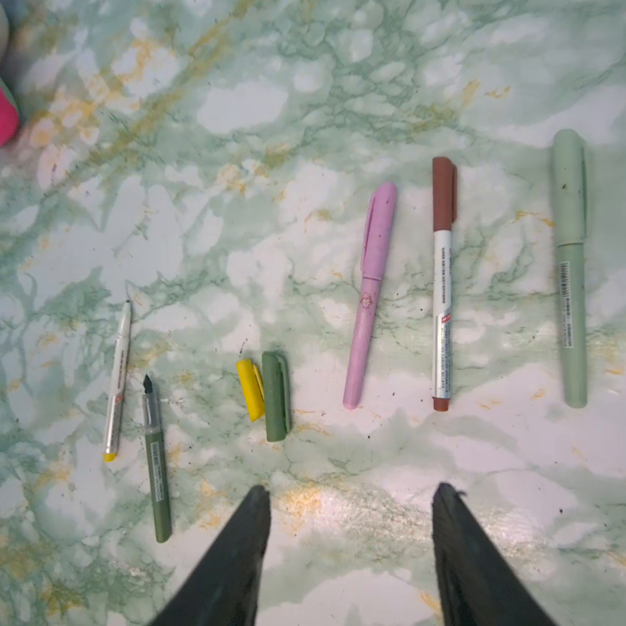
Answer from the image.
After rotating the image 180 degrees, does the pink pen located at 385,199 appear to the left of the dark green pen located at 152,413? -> yes
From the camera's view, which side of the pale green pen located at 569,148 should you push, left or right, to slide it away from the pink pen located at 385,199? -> left
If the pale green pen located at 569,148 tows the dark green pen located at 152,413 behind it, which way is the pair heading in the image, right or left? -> right
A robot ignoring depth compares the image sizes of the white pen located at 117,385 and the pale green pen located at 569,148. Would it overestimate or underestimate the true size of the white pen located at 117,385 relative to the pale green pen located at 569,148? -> underestimate
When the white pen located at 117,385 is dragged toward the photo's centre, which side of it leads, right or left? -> right
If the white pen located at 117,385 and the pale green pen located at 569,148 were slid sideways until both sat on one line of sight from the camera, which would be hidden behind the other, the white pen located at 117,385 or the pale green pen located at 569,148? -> the white pen
